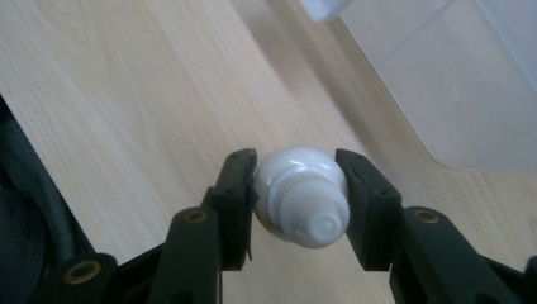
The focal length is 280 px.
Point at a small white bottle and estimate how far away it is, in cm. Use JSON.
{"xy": [299, 180], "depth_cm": 7.5}
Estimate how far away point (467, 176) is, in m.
0.183
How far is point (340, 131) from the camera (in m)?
0.181
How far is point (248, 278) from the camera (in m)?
0.177
